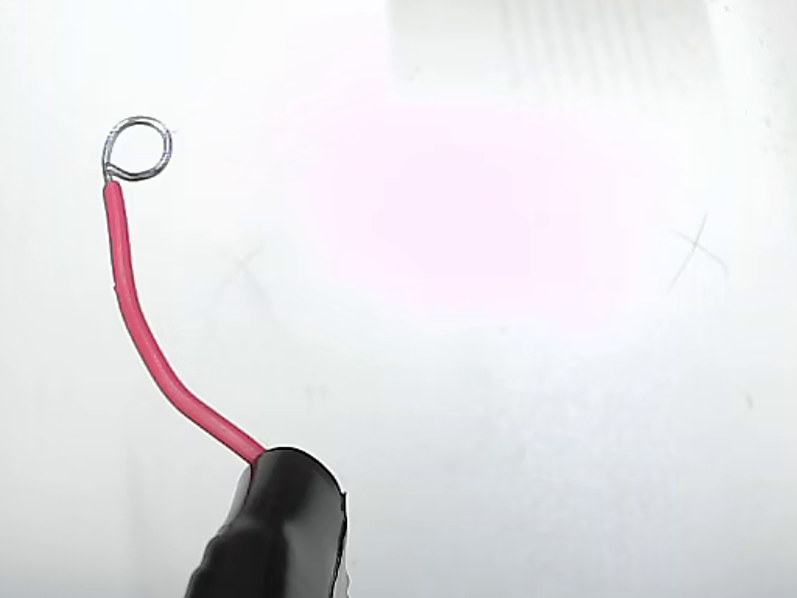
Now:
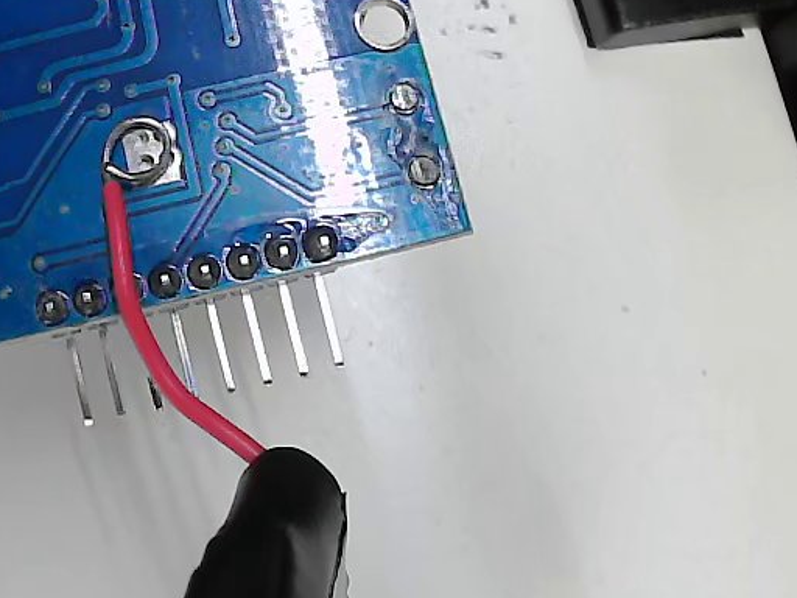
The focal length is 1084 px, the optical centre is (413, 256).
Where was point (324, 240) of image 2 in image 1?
out of view
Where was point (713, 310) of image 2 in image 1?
out of view
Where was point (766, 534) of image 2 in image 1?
out of view
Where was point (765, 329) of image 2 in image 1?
out of view
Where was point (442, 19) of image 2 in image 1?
out of view
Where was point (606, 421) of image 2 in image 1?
out of view
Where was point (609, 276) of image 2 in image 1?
out of view
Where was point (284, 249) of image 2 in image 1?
out of view
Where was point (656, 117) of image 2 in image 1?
out of view
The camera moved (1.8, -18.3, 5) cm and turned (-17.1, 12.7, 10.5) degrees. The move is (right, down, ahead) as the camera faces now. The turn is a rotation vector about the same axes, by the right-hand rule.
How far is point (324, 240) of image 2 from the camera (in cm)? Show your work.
Same point in image 1: out of view, so can't triangulate
Depth ~ 13.8 cm
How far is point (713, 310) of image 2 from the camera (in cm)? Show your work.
Same point in image 1: out of view, so can't triangulate
Depth ~ 23.0 cm
